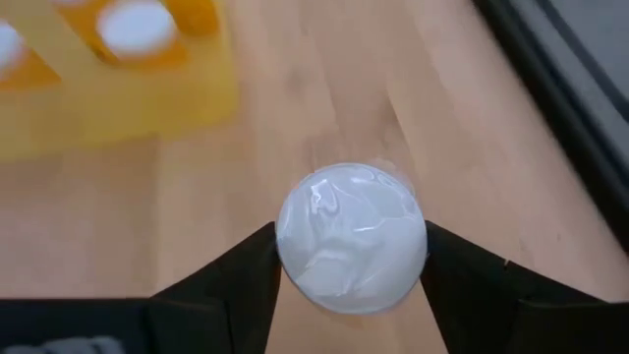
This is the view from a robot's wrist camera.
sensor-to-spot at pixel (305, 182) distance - 10.0 centimetres
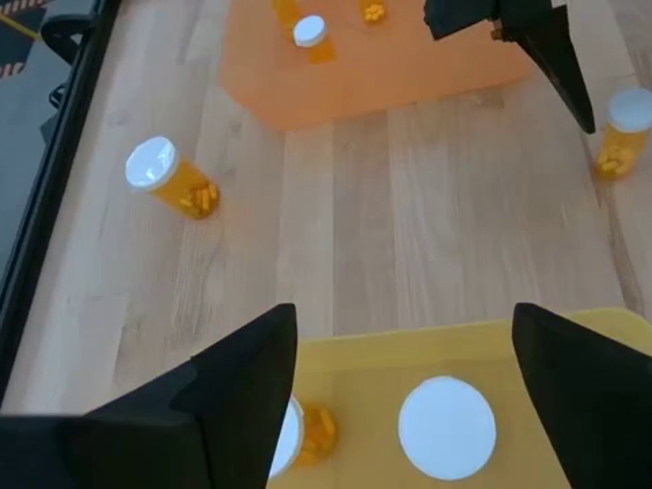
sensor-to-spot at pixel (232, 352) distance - 8.0 centimetres
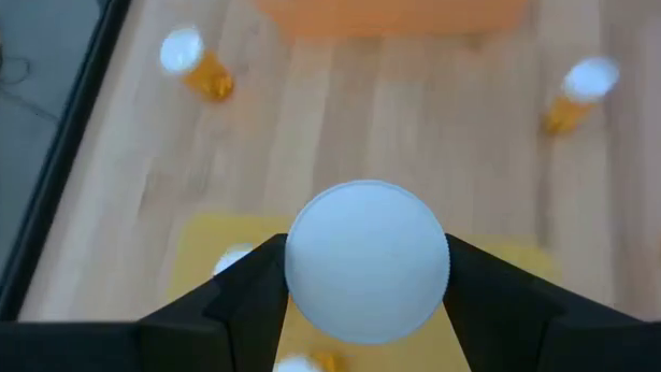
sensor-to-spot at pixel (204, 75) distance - 34.0 centimetres
